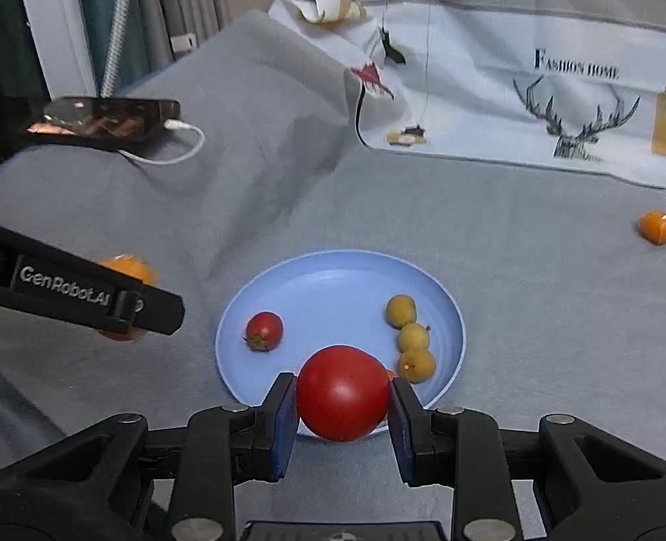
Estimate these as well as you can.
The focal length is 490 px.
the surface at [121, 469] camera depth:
71 mm
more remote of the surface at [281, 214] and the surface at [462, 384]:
the surface at [281, 214]
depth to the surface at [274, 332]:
398 mm
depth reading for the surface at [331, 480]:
321 mm
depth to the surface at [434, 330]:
401 mm
